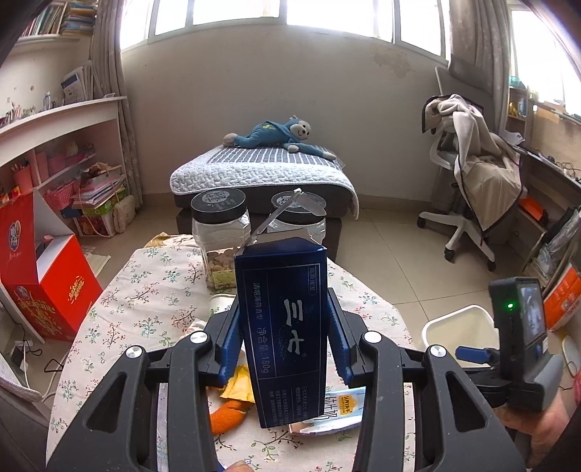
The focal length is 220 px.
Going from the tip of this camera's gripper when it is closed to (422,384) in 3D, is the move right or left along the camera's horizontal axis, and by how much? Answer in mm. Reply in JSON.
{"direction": "right", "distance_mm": 50}

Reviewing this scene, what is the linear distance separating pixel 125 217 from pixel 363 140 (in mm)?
1397

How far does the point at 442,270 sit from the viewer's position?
85.1cm

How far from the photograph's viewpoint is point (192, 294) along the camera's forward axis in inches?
15.11

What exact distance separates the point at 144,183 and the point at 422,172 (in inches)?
69.67

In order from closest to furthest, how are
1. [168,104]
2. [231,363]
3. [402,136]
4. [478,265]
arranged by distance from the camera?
[231,363] → [478,265] → [168,104] → [402,136]

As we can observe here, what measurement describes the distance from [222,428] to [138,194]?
135.3 centimetres

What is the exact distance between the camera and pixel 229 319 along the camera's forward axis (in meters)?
0.09

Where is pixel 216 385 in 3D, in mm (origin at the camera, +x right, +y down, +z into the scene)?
(-24, 50, 63)

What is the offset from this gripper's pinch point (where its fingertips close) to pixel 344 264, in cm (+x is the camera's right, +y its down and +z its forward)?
(23.5, 6.3, 74.7)

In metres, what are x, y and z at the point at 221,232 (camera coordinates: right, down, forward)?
(-0.099, -0.012, 0.335)

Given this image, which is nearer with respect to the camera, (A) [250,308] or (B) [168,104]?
(A) [250,308]

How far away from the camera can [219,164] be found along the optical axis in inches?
25.72

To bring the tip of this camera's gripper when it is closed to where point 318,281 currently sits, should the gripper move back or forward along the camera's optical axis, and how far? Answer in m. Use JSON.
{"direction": "back", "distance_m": 0.035}

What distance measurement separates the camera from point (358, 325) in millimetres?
86

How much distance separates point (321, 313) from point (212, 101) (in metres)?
1.22

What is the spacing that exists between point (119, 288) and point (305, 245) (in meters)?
0.47

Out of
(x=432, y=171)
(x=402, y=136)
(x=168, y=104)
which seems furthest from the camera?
(x=432, y=171)

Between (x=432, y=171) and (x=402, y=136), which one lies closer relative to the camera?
(x=402, y=136)

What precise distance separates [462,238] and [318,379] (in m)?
1.47

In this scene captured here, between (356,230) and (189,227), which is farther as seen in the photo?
(356,230)

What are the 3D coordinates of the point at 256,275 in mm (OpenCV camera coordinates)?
(-12, 14, 90)

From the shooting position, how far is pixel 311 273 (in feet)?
0.31

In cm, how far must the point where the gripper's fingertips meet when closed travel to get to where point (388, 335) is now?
28.6

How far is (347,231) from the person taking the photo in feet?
3.60

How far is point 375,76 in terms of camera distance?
0.89 meters

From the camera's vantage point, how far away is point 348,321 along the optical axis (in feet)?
0.29
